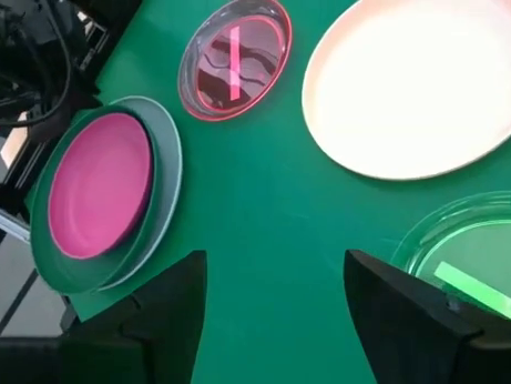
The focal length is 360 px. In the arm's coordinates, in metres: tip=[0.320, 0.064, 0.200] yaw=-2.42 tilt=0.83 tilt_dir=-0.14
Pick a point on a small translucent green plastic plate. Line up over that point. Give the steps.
Small translucent green plastic plate: pixel (504, 250)
Going straight down, the gripper lands at: (409, 278)
Offset right in the picture ~ 0.062 m
Offset up in the picture ~ 0.017 m
Picture right, in the arm's axes = (cos(yaw), sin(yaw)) = (cos(-2.42), sin(-2.42)) = (-0.751, -0.661)
Picture up, in the arm's axes = (-sin(yaw), cos(yaw)) = (0.661, -0.751)
Move = offset right * picture right + offset up * picture up = 0.062 * (-0.751, -0.661) + 0.017 * (0.661, -0.751) = (-0.035, -0.054) m
Target = tip + move = (0.320, 0.064) + (-0.035, -0.054) = (0.285, 0.010) m
Distance to move = sqrt((-0.035)**2 + (-0.054)**2) = 0.064 m
Lined up before moving (within 0.02 m)? 0.064 >= 0.02, so no
